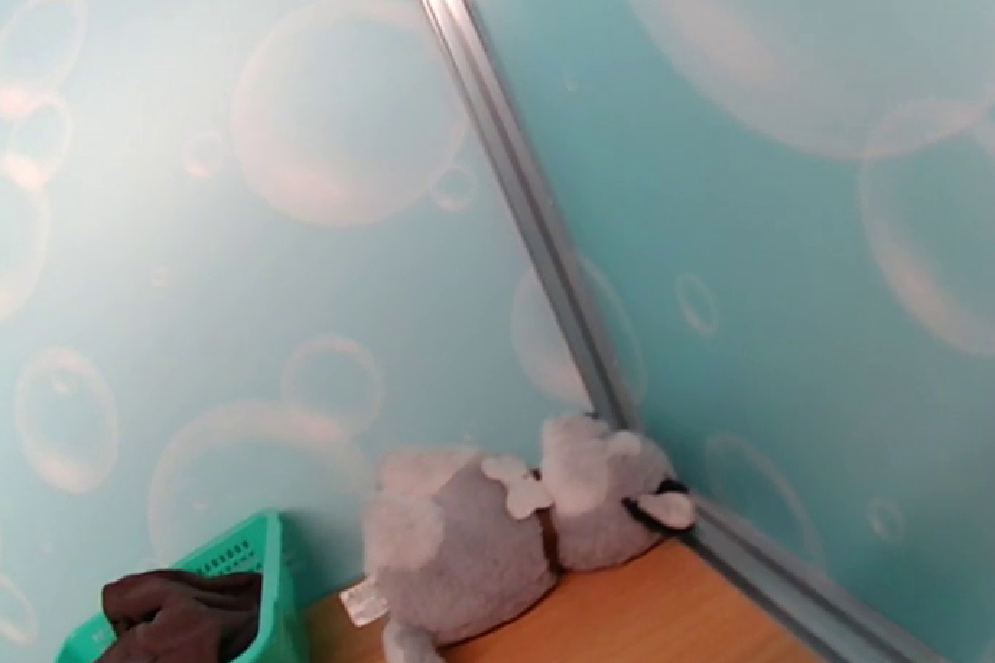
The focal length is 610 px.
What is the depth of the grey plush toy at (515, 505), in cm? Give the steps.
Actual size ≈ 20.4 cm
Endpoints: (380, 591), (632, 432)
Apparent size = sqrt((632 - 380)^2 + (591 - 432)^2) = 298 px
Depth = focal length * actual size / apparent size = 610 * 20.4 / 298 = 41.8 cm
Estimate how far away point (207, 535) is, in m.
0.529
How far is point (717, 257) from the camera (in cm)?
36.0
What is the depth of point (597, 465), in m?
0.408
